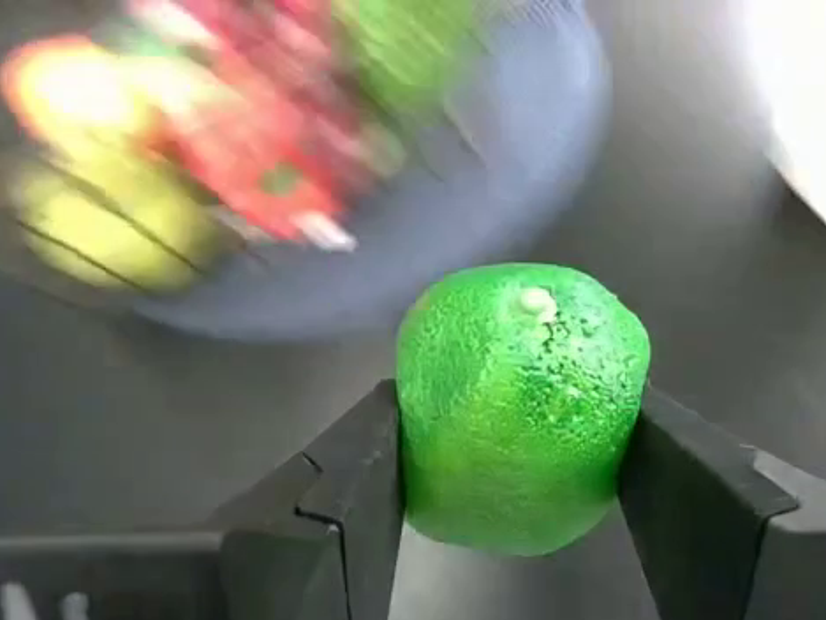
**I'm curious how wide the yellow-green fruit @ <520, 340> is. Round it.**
4cm

